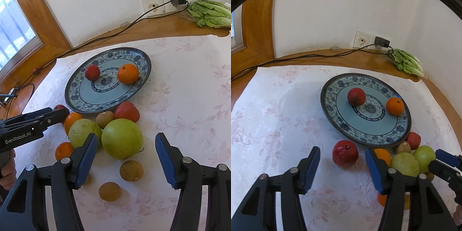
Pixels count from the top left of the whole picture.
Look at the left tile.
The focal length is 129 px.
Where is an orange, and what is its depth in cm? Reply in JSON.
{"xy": [128, 73], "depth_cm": 19.5}
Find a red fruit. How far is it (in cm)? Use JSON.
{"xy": [127, 111], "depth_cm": 15.7}
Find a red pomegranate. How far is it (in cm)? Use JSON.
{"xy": [92, 72], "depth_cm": 23.4}
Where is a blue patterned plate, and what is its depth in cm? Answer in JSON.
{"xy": [77, 85], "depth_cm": 25.7}
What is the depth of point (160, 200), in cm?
10.4
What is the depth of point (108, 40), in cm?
40.0
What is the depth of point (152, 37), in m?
0.323
